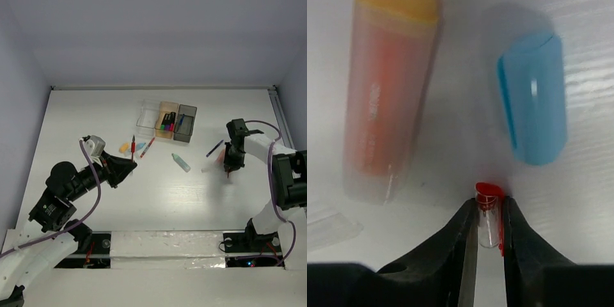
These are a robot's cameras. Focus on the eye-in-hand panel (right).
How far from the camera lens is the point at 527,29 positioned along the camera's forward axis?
0.102 metres

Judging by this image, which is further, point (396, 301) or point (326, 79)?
point (326, 79)

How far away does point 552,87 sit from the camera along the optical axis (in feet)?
0.312

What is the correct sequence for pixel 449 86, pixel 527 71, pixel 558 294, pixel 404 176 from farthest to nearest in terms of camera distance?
pixel 404 176 > pixel 449 86 > pixel 527 71 > pixel 558 294

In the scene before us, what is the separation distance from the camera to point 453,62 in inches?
4.38

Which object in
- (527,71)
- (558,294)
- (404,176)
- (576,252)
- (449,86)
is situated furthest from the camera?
(576,252)

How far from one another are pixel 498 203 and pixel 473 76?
5.8cm

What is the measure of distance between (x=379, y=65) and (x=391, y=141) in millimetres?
28

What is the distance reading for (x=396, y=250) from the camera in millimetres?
179

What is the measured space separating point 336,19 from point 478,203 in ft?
0.286

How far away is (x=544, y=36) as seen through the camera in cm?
9.4

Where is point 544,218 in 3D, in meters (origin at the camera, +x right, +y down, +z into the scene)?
(0.041, 0.032, 0.154)

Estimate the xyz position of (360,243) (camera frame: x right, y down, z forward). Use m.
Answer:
(-0.053, 0.048, 0.177)

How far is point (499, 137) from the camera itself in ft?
0.421

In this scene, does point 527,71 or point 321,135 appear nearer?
point 527,71

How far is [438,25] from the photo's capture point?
10.5cm

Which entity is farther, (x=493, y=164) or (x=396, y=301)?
(x=493, y=164)

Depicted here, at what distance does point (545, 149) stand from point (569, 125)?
0.89 inches

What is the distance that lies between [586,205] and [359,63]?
113 millimetres

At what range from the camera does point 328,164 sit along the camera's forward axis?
0.145m

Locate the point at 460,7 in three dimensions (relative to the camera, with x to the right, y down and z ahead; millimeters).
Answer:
(0, -45, 101)

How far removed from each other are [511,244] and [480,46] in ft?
0.211

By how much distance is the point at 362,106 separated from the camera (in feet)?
0.379
